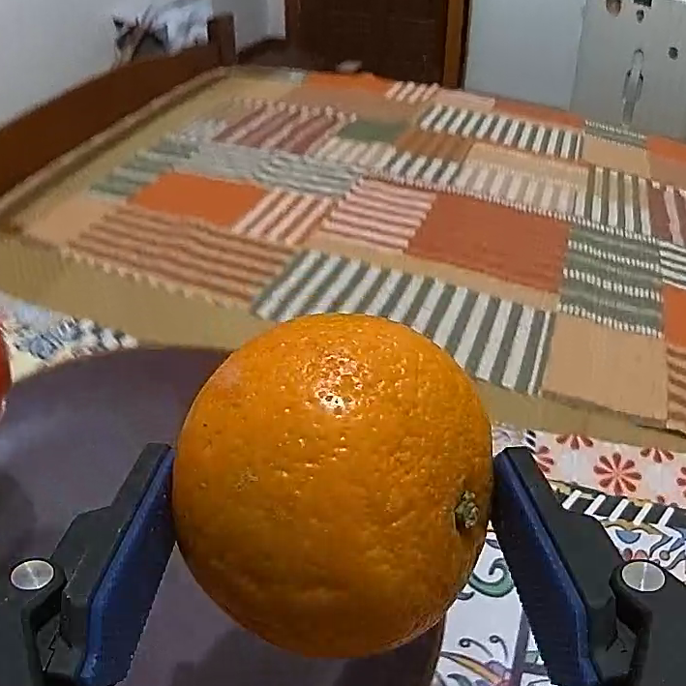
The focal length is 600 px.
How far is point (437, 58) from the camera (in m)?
2.44
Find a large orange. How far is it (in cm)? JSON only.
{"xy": [330, 475], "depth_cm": 9.0}
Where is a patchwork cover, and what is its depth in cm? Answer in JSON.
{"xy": [669, 283], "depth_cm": 63.7}
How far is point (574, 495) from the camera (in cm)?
21.0
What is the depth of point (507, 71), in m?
1.84
